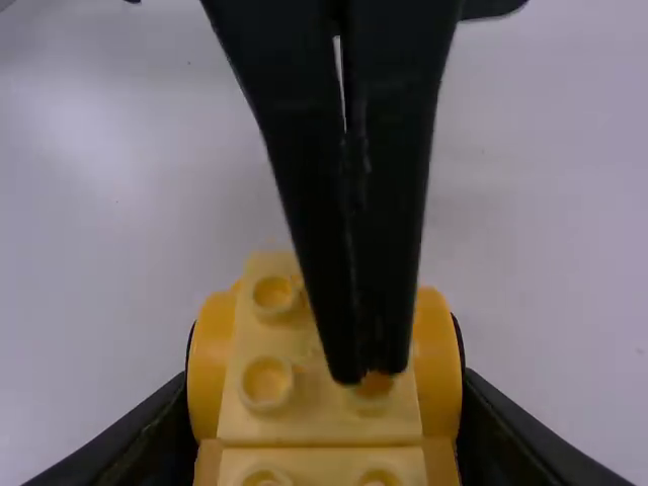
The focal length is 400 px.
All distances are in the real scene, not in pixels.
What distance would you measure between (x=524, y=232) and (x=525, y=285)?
2.3cm

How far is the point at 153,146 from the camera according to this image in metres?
0.182

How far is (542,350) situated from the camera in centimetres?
11.2

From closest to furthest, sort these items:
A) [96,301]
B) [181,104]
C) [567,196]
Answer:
1. [96,301]
2. [567,196]
3. [181,104]

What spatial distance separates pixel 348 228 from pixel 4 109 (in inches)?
9.72

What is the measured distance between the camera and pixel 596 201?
14.9cm

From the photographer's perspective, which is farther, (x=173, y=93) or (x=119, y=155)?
(x=173, y=93)

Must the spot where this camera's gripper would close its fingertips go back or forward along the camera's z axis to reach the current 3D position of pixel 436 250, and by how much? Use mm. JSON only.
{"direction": "forward", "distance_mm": 42}

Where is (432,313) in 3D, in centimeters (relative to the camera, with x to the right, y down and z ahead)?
(2.2, 1.3, 8.0)

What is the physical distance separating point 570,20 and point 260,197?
0.239 metres

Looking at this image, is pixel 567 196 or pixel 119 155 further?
pixel 119 155

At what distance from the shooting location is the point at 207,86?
0.215 m

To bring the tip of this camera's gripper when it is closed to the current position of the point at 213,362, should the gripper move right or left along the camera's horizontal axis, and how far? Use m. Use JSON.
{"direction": "left", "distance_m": 0.022}

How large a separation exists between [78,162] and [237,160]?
0.239 ft

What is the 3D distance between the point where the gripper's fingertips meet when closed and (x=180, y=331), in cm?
5.3

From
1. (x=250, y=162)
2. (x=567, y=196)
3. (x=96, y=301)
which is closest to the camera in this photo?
(x=96, y=301)

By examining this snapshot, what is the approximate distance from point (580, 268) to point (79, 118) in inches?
9.12

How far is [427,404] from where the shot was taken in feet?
0.237

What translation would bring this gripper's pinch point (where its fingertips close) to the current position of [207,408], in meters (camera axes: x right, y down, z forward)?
(-0.023, -0.004, -0.019)

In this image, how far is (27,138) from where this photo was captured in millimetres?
191

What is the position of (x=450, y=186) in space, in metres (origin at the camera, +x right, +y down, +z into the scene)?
(0.049, -0.024, 0.157)

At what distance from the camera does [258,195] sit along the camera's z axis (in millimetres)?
158

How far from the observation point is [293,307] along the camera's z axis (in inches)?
2.71

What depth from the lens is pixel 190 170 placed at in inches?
6.67

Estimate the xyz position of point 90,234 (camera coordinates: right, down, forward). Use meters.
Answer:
(-0.088, -0.005, 0.148)

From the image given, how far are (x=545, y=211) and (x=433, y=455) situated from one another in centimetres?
11.0

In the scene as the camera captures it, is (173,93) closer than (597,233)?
No
